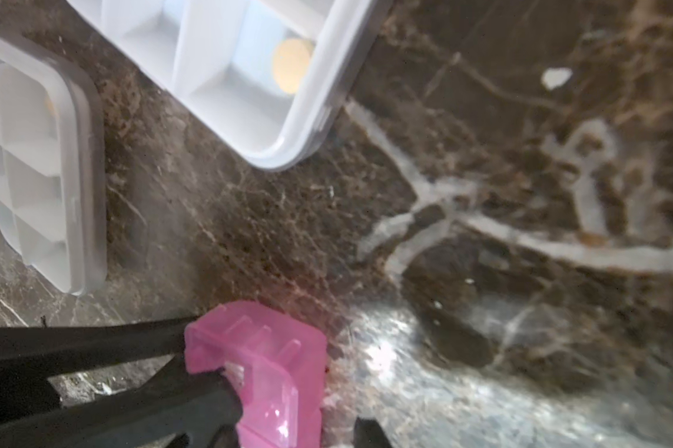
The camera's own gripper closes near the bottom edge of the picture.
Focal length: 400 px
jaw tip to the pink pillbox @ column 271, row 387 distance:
1.7 cm.
